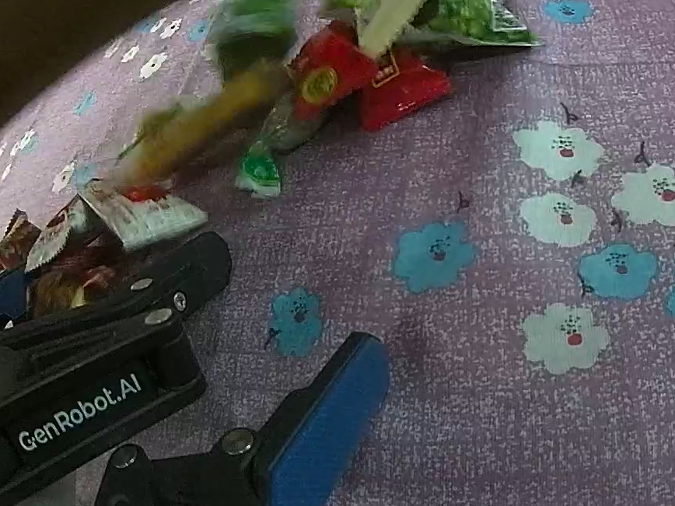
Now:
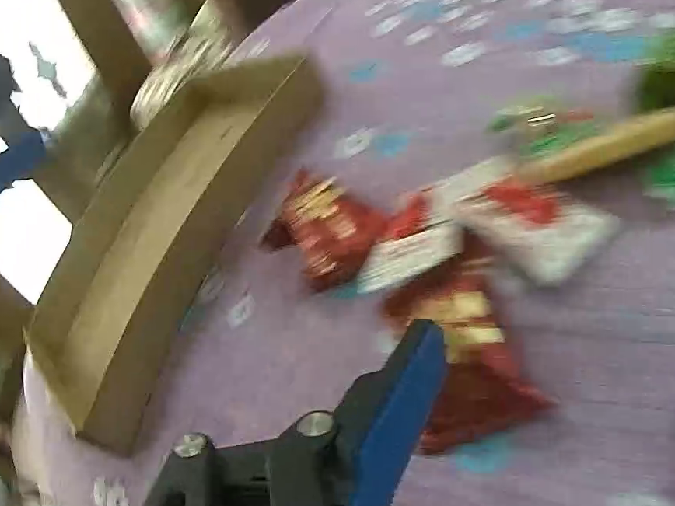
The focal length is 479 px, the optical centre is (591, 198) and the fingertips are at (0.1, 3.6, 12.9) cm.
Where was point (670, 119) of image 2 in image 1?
[241, 91]
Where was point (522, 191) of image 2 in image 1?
[127, 190]
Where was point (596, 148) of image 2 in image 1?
[174, 133]
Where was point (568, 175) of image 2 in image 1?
[157, 167]
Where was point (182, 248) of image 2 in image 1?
out of view
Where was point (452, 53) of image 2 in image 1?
[144, 67]
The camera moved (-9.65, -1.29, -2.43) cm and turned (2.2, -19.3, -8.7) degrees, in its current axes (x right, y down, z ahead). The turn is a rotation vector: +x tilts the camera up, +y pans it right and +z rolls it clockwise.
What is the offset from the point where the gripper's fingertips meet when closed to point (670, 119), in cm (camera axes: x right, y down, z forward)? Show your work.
Same point in image 1: (241, 91)
Lens distortion: too large to triangulate
Depth ≈ 19.0 cm
Right of the camera = (x - centre x) · depth / focal length = (670 - 591) · 19.0 / 479 = 3.1 cm
Down from the camera = (y - centre y) · depth / focal length = (119 - 198) · 19.0 / 479 = -3.1 cm
Offset = (right, down, depth) - fingertips = (3.1, -3.1, 19.0) - (0.1, 3.6, 12.9) = (3.0, -6.7, 6.1) cm
Is that point where the fingertips would close? no
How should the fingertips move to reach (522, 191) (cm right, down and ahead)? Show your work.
Same point in image 1: (127, 190)
Lens distortion: too large to triangulate
Depth ≈ 19.8 cm
Right of the camera = (x - centre x) · depth / focal length = (522 - 591) · 19.8 / 479 = -2.9 cm
Down from the camera = (y - centre y) · depth / focal length = (191 - 198) · 19.8 / 479 = -0.3 cm
Offset = (right, down, depth) - fingertips = (-2.9, -0.3, 19.8) - (0.1, 3.6, 12.9) = (-3.0, -3.9, 6.9) cm
Is that point where the fingertips would close? no
